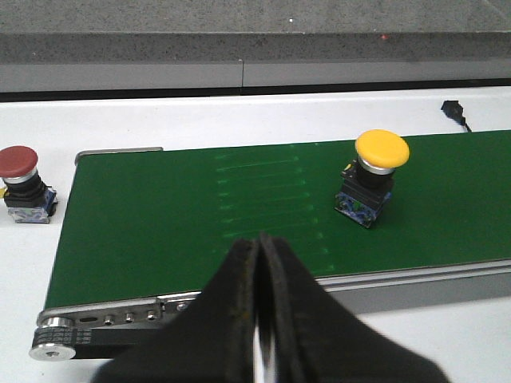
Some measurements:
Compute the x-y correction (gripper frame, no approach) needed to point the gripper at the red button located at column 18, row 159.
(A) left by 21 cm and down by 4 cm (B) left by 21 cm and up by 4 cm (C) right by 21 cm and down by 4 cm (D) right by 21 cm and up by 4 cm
(A) left by 21 cm and down by 4 cm
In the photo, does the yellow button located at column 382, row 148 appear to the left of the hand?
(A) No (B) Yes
(A) No
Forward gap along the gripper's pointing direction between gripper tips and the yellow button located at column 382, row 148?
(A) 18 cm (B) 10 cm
(A) 18 cm
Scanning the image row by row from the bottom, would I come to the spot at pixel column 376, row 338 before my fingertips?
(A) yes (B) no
(A) yes
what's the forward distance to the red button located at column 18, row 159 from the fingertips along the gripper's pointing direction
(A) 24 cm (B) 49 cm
(A) 24 cm
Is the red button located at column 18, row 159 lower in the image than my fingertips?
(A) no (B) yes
(A) no
